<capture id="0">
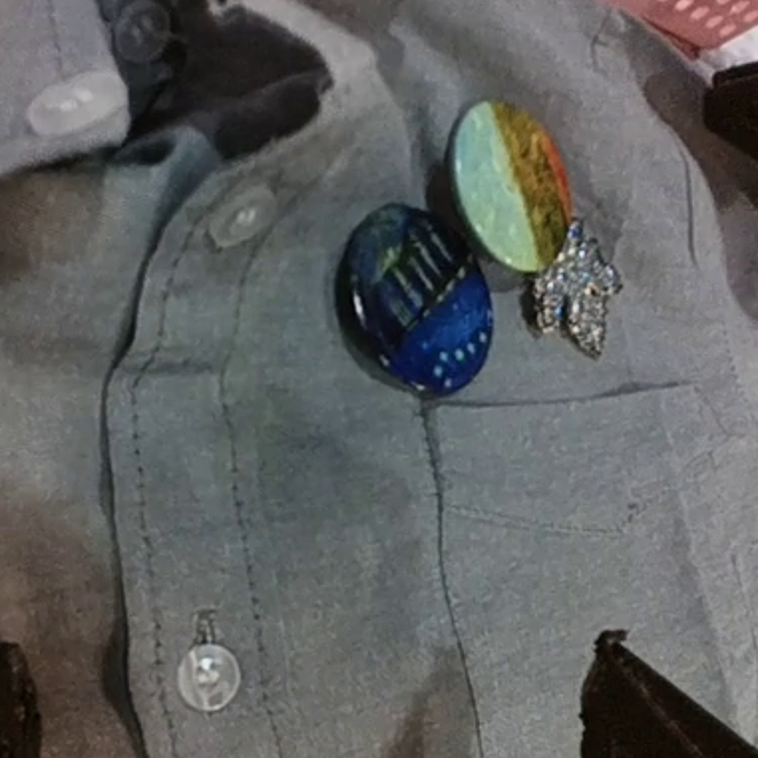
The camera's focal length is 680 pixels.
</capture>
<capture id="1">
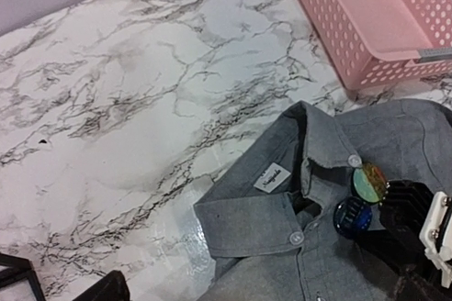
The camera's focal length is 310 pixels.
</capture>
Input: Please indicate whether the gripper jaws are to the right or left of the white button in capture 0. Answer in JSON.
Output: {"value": "right"}
